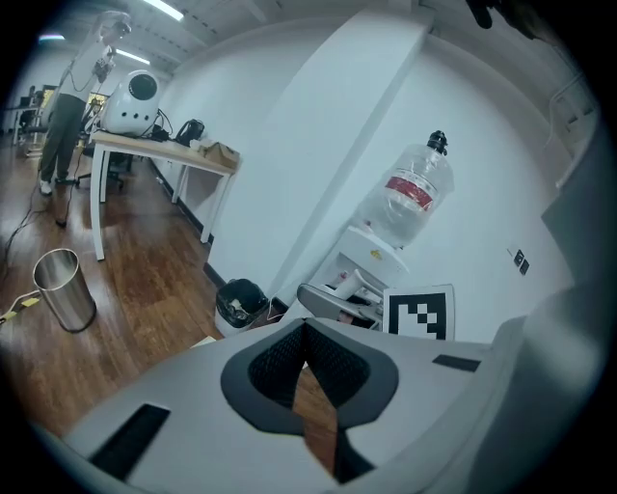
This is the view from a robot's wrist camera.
Quick one: depth of the point at <285, 183> (cm)? Round it. Return JSON. -> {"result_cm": 66}
Quick one: depth of the point at <299, 150> (cm)? Round it. Return JSON. -> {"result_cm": 62}
Quick one: depth of the point at <323, 251> (cm)? Round it. Return JSON. -> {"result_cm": 89}
Quick one: depth of the point at <201, 264> (cm)? Round it. Return JSON. -> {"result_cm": 102}
Quick one: depth of the point at <427, 164> (cm)? Round it. Return JSON. -> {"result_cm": 43}
Quick one: depth of the point at <434, 298> (cm)? Round it. Return JSON. -> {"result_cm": 10}
How far away does the point at <217, 189> sit from the point where this was shot (cm)? Round it. Return JSON. -> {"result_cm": 110}
